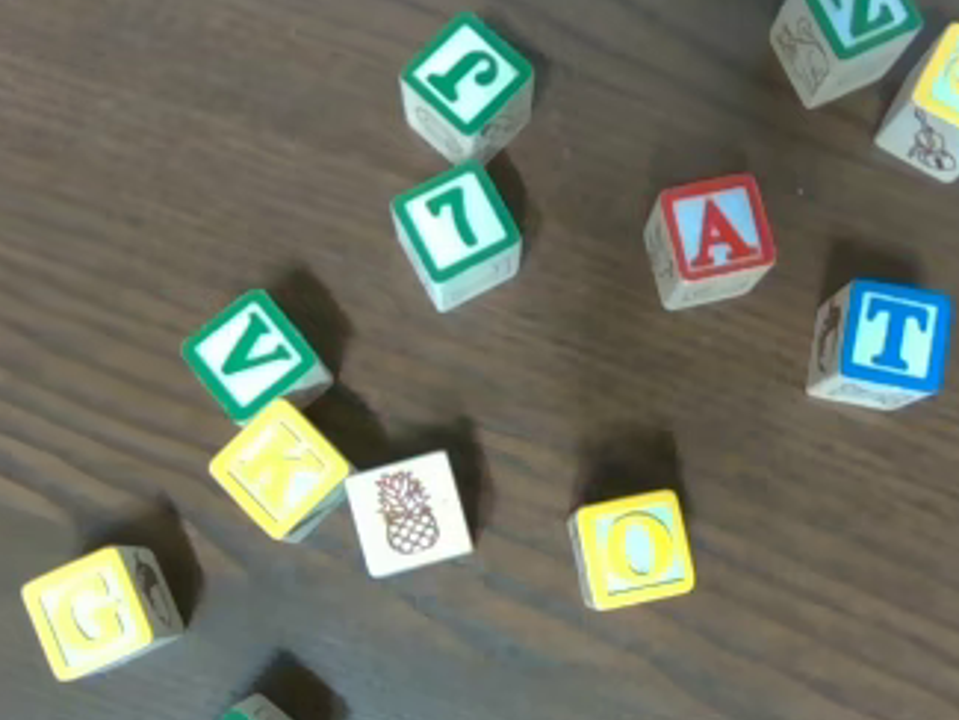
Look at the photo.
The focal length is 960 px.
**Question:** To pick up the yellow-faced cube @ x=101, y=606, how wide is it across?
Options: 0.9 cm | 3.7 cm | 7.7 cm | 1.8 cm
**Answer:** 3.7 cm

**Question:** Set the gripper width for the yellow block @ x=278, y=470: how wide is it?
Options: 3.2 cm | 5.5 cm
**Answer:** 3.2 cm

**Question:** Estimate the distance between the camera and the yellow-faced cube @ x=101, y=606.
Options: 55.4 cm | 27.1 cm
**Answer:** 27.1 cm

